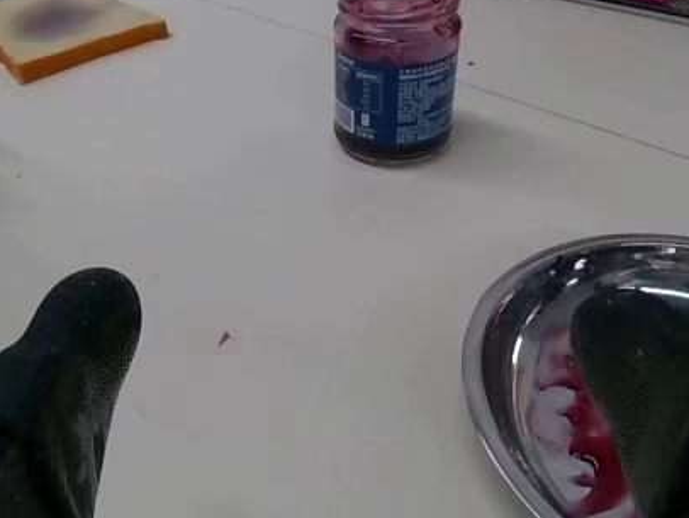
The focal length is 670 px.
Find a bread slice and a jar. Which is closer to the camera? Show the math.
Bread slice: pixel (44, 31), depth ≈ 44.8 cm
Jar: pixel (399, 22), depth ≈ 27.5 cm
Depths: 27.5 < 44.8
Closer: jar
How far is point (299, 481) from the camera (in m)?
0.19
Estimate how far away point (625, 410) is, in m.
0.09
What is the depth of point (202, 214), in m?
0.29
